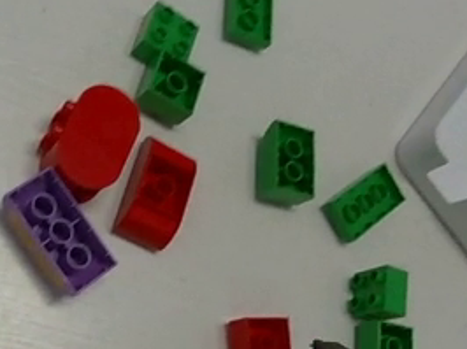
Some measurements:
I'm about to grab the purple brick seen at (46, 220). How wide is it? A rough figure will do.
4 centimetres.
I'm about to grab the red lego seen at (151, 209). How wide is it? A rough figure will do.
4 centimetres.
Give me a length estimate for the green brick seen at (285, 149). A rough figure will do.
5 centimetres.
